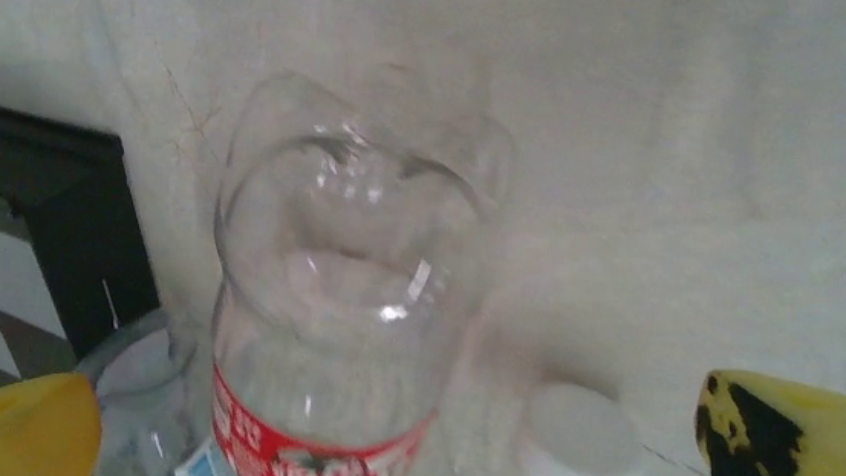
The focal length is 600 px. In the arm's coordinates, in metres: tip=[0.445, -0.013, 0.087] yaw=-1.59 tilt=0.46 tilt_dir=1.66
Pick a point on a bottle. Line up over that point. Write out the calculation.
Bottle: at (357, 231)
Where the gripper would land: (518, 192)
Gap right in the image ~ -0.017 m
Gap up in the image ~ 0.016 m (measured in the arm's xy plane; from this camera angle, the point appears below the landing spot)
Image right, in the arm's axes = (cos(yaw), sin(yaw)) = (cos(-1.59), sin(-1.59)) = (-0.019, -1.000)
Image up, in the arm's axes = (-sin(yaw), cos(yaw)) = (1.000, -0.019)
Move = gap right * image right + gap up * image up = -0.017 * (-0.019, -1.000) + 0.016 * (1.000, -0.019) = (0.016, 0.017) m
New position = tip + move = (0.445, -0.013) + (0.016, 0.017) = (0.461, 0.004) m
Length of the move = sqrt(0.016**2 + 0.017**2) = 0.023 m
Lined up before moving (within 0.02 m)? 0.023 >= 0.02, so no
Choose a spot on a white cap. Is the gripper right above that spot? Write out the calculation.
White cap: at (579, 446)
Where the gripper would land: (518, 192)
Gap right in the image ~ 0.026 m
Gap up in the image ~ -0.056 m
Image right, in the arm's axes = (cos(yaw), sin(yaw)) = (cos(-1.59), sin(-1.59)) = (-0.019, -1.000)
Image up, in the arm's axes = (-sin(yaw), cos(yaw)) = (1.000, -0.019)
Move = gap right * image right + gap up * image up = 0.026 * (-0.019, -1.000) + (-0.056) * (1.000, -0.019) = (-0.056, -0.025) m
New position = tip + move = (0.445, -0.013) + (-0.056, -0.025) = (0.389, -0.038) m
Length of the move = sqrt((-0.056)**2 + (-0.025)**2) = 0.061 m
Lined up (within 0.02 m)? 0.061 >= 0.02, so no
